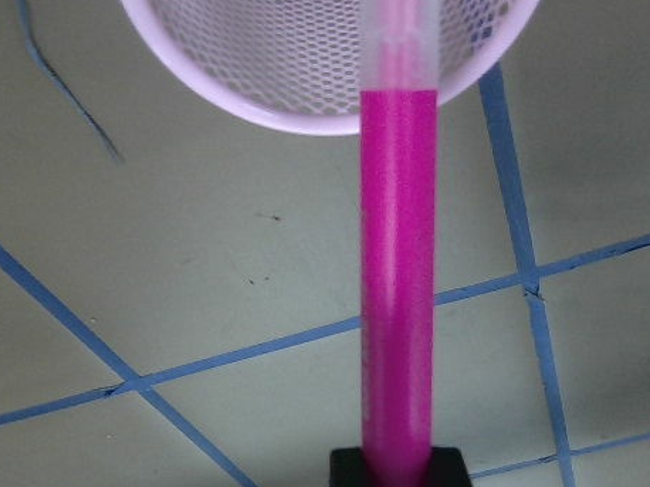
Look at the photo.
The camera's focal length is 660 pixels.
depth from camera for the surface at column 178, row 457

47.6 cm

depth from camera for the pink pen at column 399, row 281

12.5 cm

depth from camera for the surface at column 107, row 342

37.2 cm

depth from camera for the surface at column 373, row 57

11.6 cm

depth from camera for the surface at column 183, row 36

14.7 cm

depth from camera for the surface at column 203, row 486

51.1 cm

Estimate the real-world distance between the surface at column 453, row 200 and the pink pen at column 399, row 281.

19.7 cm

